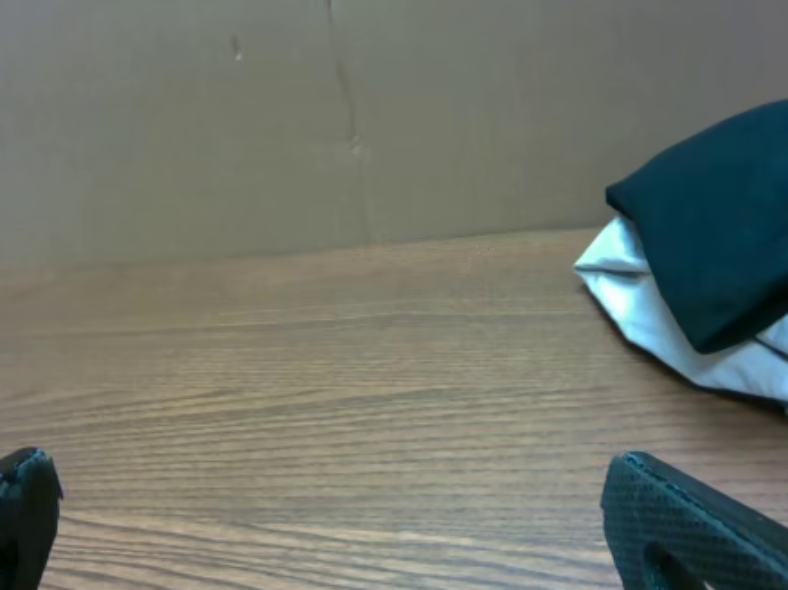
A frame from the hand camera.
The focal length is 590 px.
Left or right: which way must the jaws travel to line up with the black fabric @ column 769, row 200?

right

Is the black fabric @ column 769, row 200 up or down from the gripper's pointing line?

down

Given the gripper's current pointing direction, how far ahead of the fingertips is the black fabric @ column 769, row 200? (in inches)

~8.4 inches

